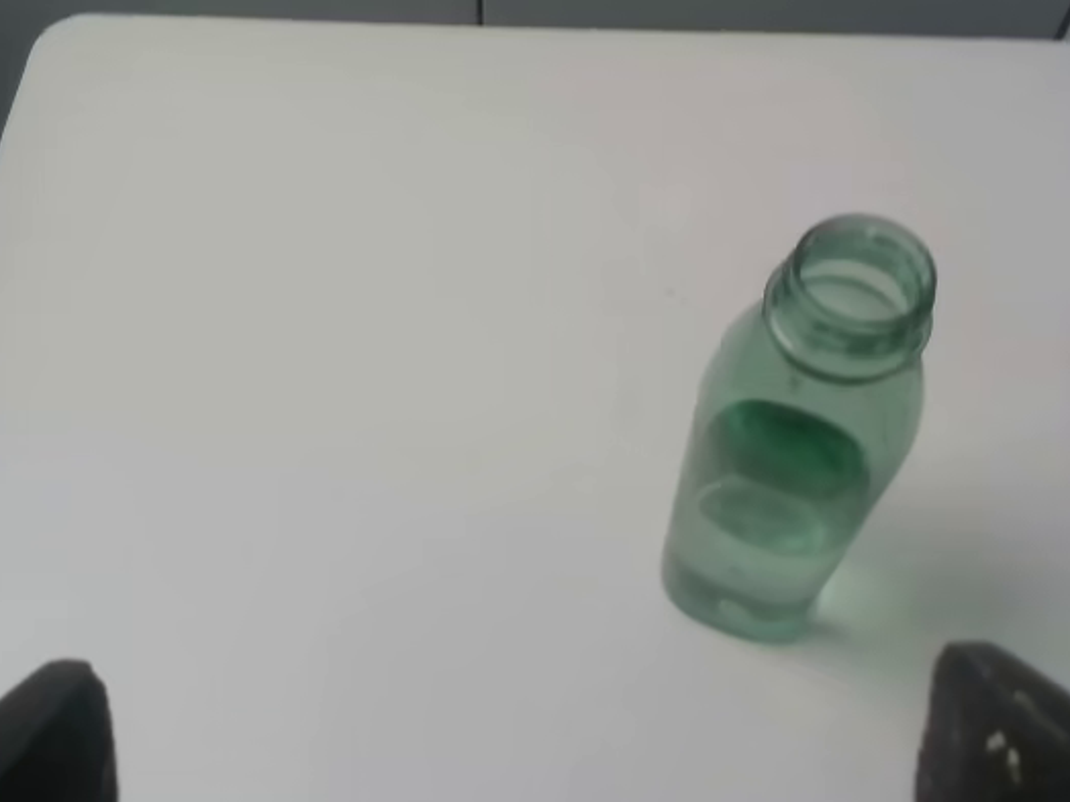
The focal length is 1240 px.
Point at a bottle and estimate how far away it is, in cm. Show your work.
Pixel: (811, 390)
Edges: (704, 375), (894, 470)
Apparent span = sqrt((894 - 704)^2 + (470 - 375)^2) = 212 px
Real span ≈ 6.6 cm
Depth = focal length * real span / apparent span = 1240 * 6.6 / 212 = 38.6 cm
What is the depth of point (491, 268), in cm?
61.0
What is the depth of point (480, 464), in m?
0.550
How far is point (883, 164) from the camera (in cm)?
64.1
